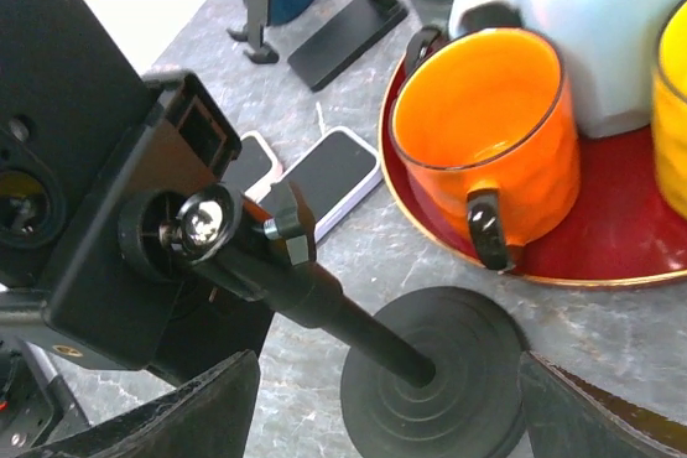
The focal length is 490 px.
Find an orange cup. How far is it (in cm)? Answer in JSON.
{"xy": [483, 123], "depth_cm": 29.2}
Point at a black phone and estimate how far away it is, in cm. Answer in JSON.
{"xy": [355, 29], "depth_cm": 44.7}
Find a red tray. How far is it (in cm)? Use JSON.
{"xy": [620, 239], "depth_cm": 25.8}
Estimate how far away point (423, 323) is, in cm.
27.4
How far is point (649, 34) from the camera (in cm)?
21.4
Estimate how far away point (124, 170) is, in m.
0.133
